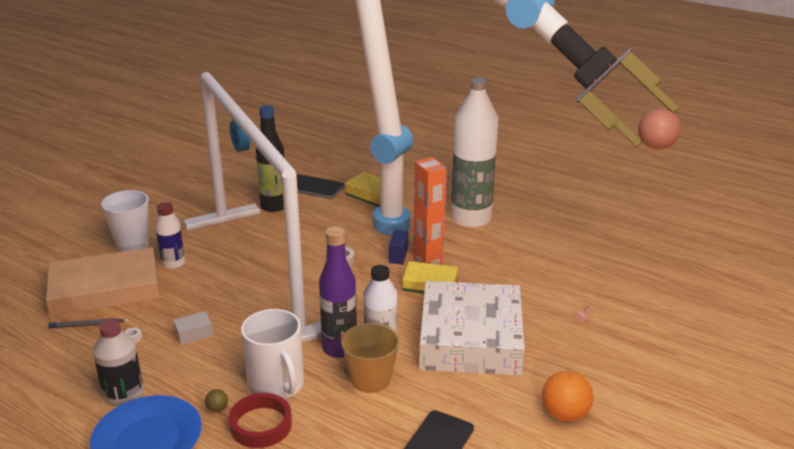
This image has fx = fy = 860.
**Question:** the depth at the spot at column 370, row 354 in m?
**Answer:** 1.42 meters

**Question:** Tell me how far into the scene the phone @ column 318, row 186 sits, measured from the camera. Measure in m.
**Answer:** 1.95 meters

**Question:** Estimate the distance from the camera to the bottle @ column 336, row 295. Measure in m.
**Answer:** 1.38 meters

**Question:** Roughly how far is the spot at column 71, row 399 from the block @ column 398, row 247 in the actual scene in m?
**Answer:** 0.65 meters

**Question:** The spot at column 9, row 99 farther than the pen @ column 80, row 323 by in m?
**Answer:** 0.88 meters

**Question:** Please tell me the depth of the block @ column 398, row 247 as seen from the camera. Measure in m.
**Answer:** 1.67 meters

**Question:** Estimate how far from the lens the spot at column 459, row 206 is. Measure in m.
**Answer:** 1.81 meters

